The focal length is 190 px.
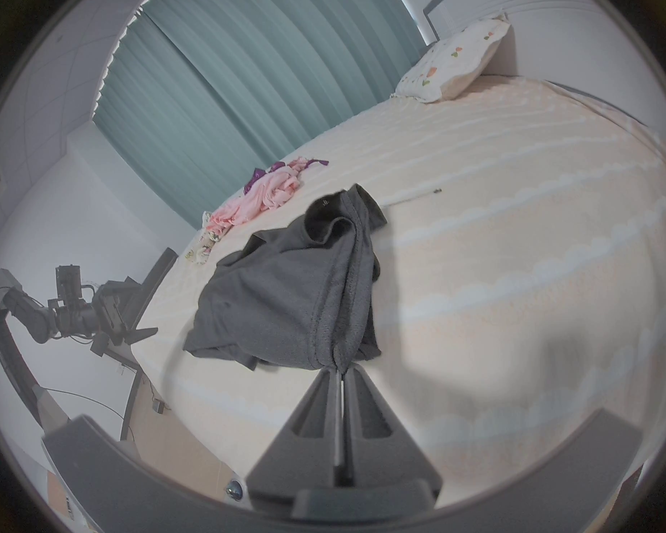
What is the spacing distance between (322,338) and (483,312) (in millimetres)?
101

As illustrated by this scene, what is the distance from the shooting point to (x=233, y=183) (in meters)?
1.791

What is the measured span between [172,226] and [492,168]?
3.112 m

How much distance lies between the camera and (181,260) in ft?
3.086

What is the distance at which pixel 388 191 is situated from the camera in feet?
0.754

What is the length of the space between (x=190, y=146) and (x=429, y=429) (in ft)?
8.024

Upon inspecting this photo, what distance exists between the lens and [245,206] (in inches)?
19.05

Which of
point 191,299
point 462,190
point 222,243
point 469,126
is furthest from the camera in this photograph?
point 222,243

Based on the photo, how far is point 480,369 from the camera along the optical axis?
75 millimetres

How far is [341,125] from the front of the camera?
889mm

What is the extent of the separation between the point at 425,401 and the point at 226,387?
0.192 m

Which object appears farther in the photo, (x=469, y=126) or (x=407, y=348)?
(x=469, y=126)

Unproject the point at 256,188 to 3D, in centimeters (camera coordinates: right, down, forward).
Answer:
(-20.7, -20.9, 46.1)

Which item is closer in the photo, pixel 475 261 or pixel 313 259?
pixel 475 261

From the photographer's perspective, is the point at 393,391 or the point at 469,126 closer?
the point at 393,391

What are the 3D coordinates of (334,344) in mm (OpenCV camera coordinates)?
(1, 47, 107)

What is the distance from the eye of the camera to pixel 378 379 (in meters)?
0.103

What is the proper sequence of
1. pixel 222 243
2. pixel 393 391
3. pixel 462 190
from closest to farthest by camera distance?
pixel 393 391, pixel 462 190, pixel 222 243

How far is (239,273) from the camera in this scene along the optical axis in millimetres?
230

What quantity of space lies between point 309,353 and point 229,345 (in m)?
0.115

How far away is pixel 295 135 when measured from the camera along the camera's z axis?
138.1 cm

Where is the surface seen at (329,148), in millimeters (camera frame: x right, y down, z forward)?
(-15, -408, 586)

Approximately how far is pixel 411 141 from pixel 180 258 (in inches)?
55.98
